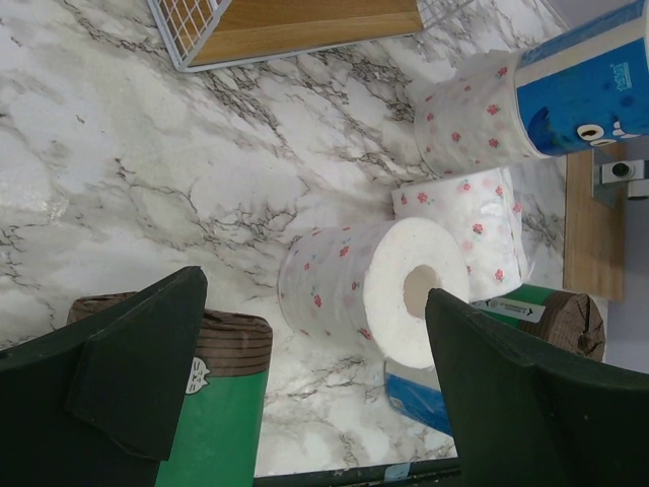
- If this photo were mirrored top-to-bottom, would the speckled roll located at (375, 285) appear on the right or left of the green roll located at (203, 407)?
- Right.
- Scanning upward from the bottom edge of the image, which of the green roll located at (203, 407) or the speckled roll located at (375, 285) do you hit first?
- The green roll.
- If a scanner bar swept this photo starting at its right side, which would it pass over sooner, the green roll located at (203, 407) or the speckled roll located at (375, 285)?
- The speckled roll.
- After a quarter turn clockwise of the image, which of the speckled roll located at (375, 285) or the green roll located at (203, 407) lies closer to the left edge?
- The green roll.
